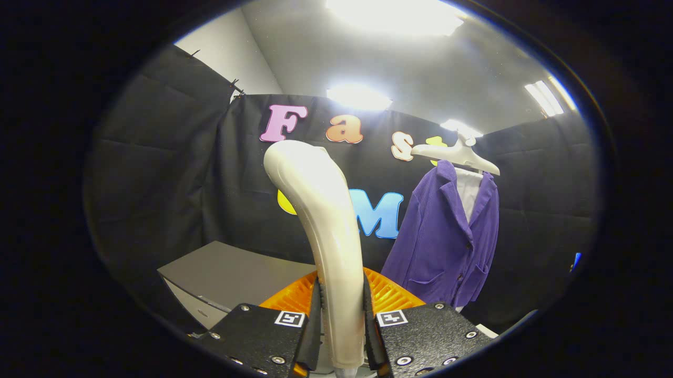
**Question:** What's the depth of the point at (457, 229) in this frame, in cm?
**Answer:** 24.6cm

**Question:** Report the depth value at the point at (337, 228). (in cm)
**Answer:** 11.2cm

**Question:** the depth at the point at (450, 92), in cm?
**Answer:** 155.9cm

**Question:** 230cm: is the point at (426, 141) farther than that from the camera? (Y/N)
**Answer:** N

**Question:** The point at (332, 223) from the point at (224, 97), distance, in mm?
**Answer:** 1178mm

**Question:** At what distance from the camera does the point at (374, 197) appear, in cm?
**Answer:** 85.6cm

